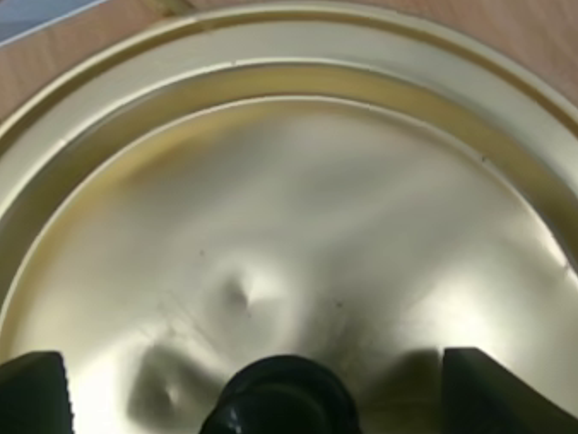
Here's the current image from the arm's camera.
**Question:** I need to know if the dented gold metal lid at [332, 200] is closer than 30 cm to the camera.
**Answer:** yes

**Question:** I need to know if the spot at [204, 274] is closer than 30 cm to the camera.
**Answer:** yes

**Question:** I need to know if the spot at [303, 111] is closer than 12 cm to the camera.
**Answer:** no

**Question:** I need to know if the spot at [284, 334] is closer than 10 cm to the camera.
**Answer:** no

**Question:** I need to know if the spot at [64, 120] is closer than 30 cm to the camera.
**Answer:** yes

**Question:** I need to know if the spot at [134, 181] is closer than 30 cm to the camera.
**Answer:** yes

